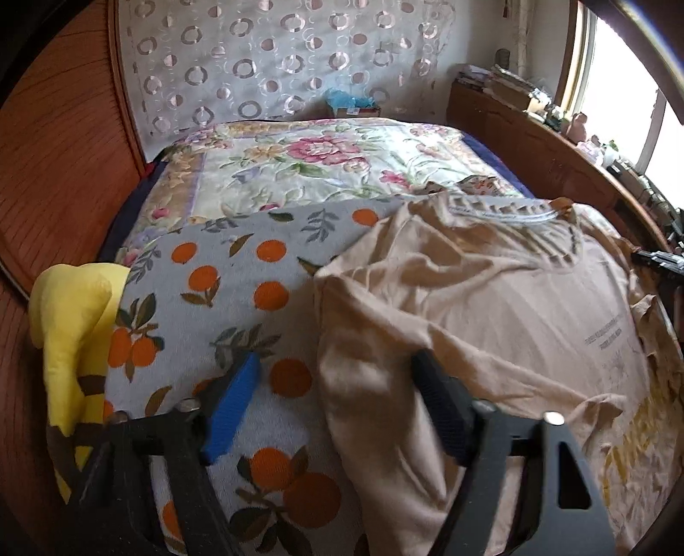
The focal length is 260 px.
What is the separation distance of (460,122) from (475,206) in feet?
6.461

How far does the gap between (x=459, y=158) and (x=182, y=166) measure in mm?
1028

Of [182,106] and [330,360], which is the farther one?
[182,106]

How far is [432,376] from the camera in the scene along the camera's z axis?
0.091 meters

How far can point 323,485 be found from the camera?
87mm

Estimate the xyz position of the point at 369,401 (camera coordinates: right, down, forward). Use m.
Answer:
(0.014, 0.048, 0.103)

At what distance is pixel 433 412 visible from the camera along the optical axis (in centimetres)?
8.6

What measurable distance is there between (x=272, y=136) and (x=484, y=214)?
94.5cm

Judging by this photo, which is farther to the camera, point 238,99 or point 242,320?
point 238,99

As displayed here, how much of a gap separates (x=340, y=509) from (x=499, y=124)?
6.322 ft

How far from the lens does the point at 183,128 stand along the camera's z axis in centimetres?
130.7

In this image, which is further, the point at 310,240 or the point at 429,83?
the point at 429,83

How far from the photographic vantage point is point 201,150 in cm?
76.7

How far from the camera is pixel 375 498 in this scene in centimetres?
7.8

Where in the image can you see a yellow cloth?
(73, 325)

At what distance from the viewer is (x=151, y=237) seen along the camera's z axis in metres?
0.442

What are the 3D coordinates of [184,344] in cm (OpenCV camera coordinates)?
(-8.0, 3.0, 12.1)

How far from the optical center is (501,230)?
19.0 centimetres
